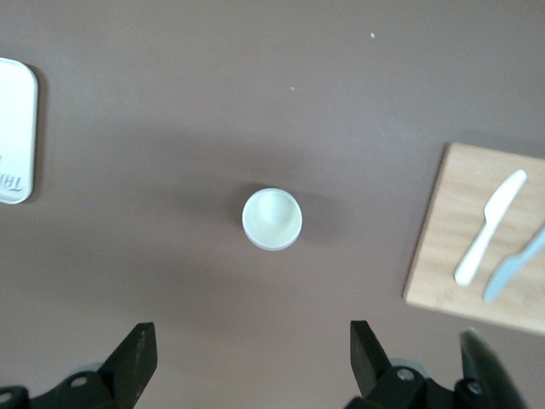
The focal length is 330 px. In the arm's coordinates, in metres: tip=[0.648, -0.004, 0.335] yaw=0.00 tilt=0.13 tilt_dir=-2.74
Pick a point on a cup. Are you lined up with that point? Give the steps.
Cup: at (271, 213)
Spot straight below the gripper: (290, 211)
Gap right in the image ≈ -0.029 m
Gap up in the image ≈ -0.005 m
Image right, in the arm's axes = (cos(yaw), sin(yaw)) = (cos(0.00), sin(0.00)) = (1.000, 0.000)
Image up, in the arm's axes = (-sin(yaw), cos(yaw)) = (0.000, 1.000)
Move = gap right × image right + gap up × image up = -0.029 × (1.000, 0.000) + (-0.005) × (0.000, 1.000) = (-0.029, -0.005) m
Goal = tip + move = (0.648, -0.004) + (-0.029, -0.005) = (0.619, -0.009) m
Distance to move = √((-0.029)² + (-0.005)²) = 0.029 m
Lined up (within 0.02 m)? 0.029 ≥ 0.02, so no
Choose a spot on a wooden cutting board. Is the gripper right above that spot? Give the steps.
Wooden cutting board: at (473, 170)
Spot straight below the gripper: (290, 211)
Gap right in the image ≈ 0.248 m
Gap up in the image ≈ 0.057 m
Image right, in the arm's axes = (cos(yaw), sin(yaw)) = (cos(0.00), sin(0.00)) = (1.000, 0.000)
Image up, in the arm's axes = (-sin(yaw), cos(yaw)) = (0.000, 1.000)
Move = gap right × image right + gap up × image up = 0.248 × (1.000, 0.000) + 0.057 × (0.000, 1.000) = (0.248, 0.057) m
Goal = tip + move = (0.648, -0.004) + (0.248, 0.057) = (0.896, 0.053) m
Distance to move = √(0.248² + 0.057²) = 0.254 m
Lined up (within 0.02 m)? 0.254 ≥ 0.02, so no
